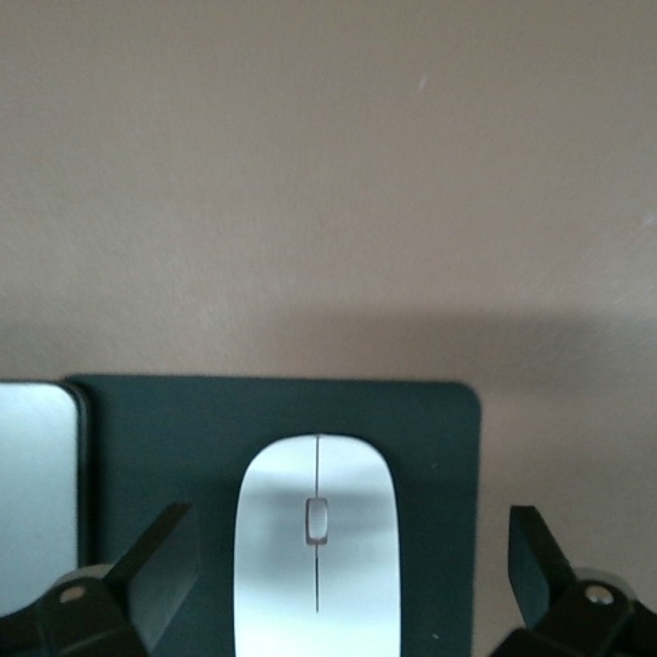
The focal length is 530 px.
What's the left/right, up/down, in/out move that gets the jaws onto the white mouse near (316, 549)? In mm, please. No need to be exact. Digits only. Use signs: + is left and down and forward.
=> [15, 18, 25]
